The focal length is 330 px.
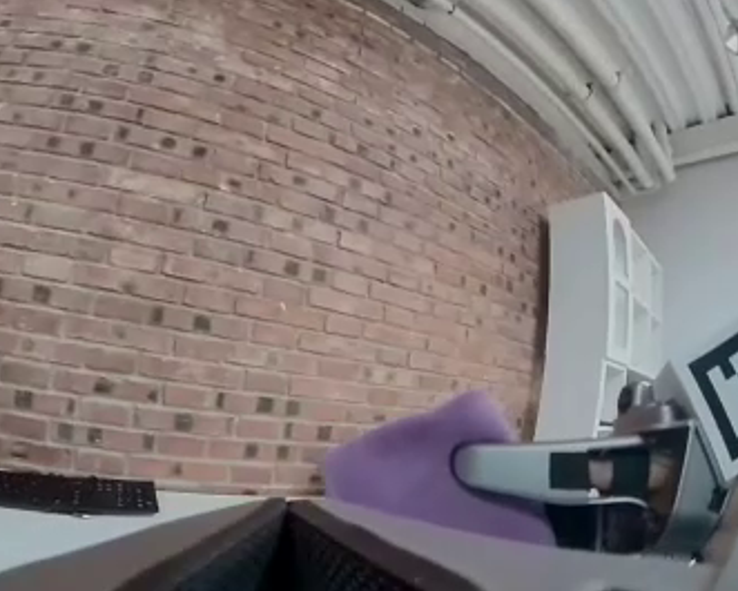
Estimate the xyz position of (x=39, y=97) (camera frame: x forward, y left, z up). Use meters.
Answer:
(0.502, 0.728, 0.513)

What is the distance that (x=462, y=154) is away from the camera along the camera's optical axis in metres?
1.285

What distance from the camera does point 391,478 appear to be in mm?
190

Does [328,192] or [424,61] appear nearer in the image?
[328,192]

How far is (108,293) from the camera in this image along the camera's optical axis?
0.575 metres

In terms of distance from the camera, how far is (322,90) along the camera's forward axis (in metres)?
0.952

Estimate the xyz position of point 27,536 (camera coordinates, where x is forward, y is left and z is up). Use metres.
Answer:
(0.258, 0.496, -0.361)

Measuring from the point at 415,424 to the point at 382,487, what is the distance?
0.044 meters

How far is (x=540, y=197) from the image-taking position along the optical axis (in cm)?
161.1

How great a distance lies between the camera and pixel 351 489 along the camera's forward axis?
0.187 meters

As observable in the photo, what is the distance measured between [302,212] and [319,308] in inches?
10.08

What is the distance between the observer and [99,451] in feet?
1.695

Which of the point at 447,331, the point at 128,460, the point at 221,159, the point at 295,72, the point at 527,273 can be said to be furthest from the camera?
the point at 527,273

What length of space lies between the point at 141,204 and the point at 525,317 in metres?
1.426

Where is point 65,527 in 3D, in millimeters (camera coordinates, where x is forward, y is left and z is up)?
(322, 476, -377)

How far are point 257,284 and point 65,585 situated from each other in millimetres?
774

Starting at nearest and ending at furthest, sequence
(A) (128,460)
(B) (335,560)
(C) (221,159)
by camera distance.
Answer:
(B) (335,560) → (A) (128,460) → (C) (221,159)

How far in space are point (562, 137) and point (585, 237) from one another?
94.1 cm

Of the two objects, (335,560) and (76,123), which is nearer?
(335,560)

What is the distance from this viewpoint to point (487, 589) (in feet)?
0.177

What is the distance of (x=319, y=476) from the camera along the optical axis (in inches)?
32.14

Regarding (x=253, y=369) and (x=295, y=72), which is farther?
(x=295, y=72)

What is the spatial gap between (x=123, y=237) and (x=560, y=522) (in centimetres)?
82.1
